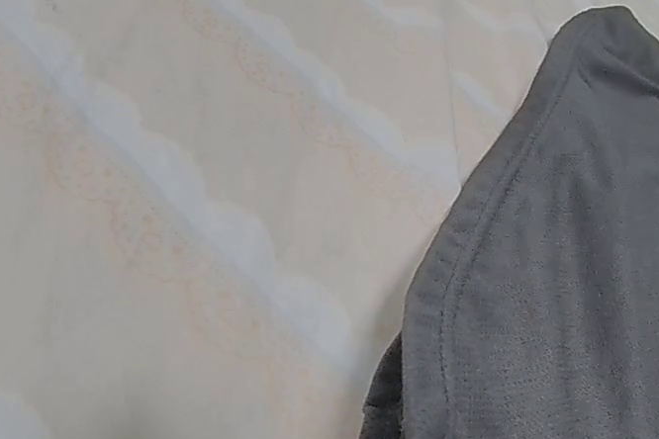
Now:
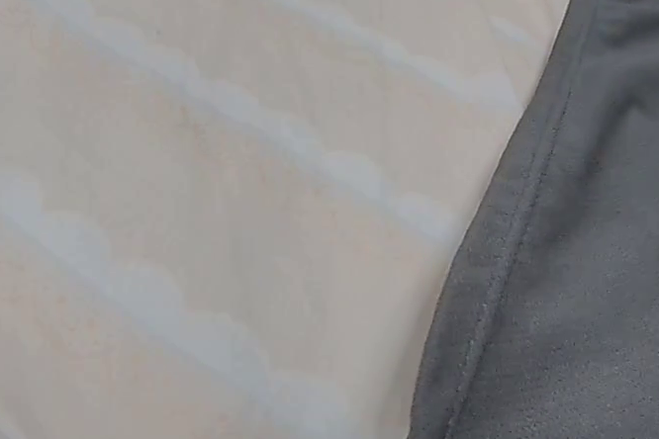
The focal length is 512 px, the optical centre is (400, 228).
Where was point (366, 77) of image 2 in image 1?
[284, 113]
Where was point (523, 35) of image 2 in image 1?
[486, 98]
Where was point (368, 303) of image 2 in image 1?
[203, 412]
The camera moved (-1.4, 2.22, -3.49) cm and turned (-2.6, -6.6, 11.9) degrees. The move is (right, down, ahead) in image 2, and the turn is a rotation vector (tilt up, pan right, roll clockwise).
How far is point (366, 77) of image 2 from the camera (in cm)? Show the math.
Match in image 1: (284, 113)
Lens distortion: small
With the camera's turn undone = (284, 113) rotated by (2.6, 6.6, -11.9) degrees = (320, 111)
Parallax in x = 320 - 366 = -46 px
Pixels from centre = 320 - 400 = -80 px
Depth = (focal length * move right - pixels from centre * move ahead) / parallax = (512 * (-1.4) - (-80) * (-3.49)) / (-46) = (-716.8 - 279.2) / (-46) = -996 / (-46) = 21.7 cm
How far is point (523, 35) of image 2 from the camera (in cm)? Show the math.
Match in image 1: (486, 98)
Lens distortion: too large to triangulate
Estimated depth ≈ 26.0 cm
